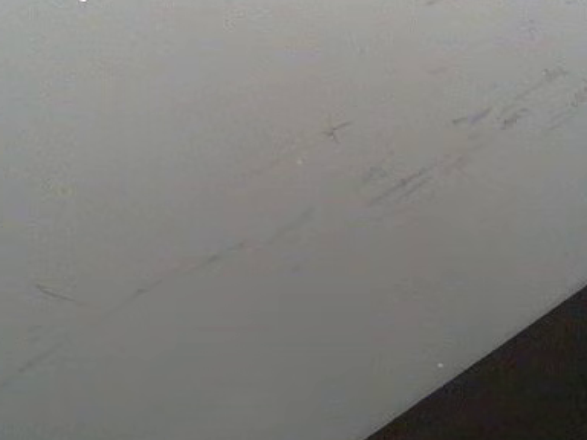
Question: Does pixel (197, 355) appear deeper in the image than pixel (471, 226)?
Answer: No

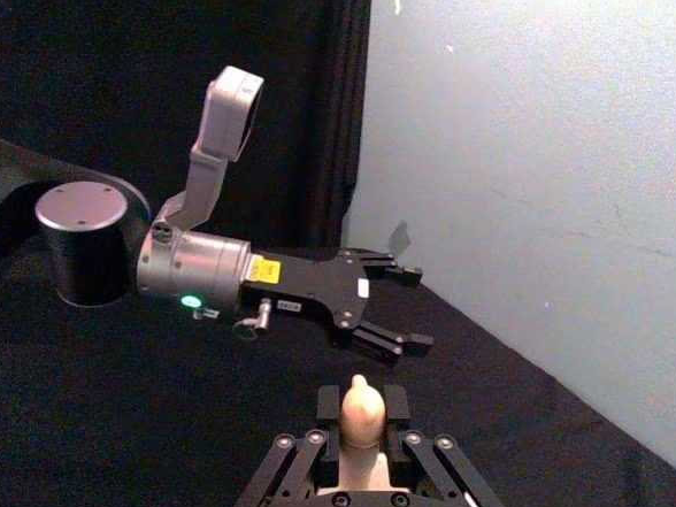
Question: Does pixel (278, 139) appear deeper in the image than pixel (461, 267)?
Answer: Yes

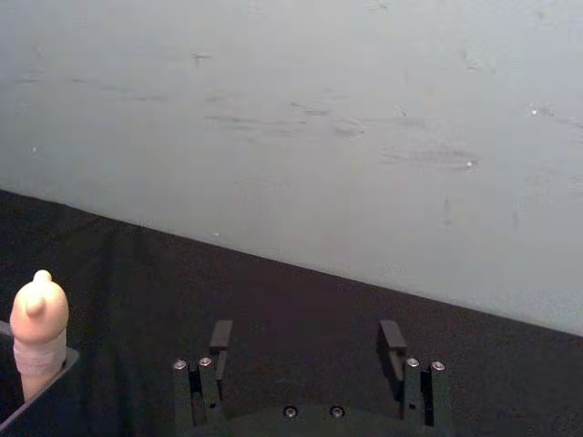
Question: Does pixel (449, 36) appear deeper in the image than pixel (365, 151)?
Answer: No

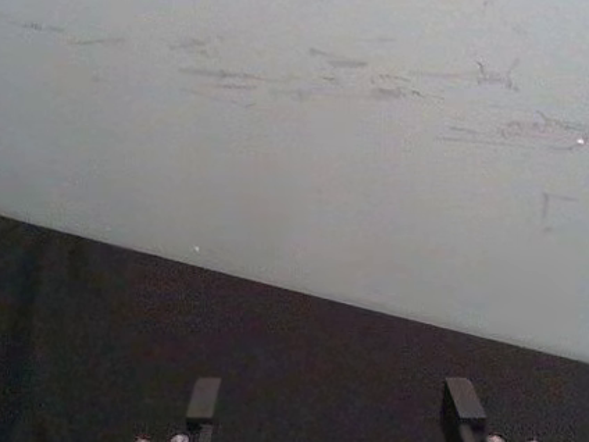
Question: Does pixel (110, 239) appear deeper in the image than pixel (443, 256)?
Answer: Yes

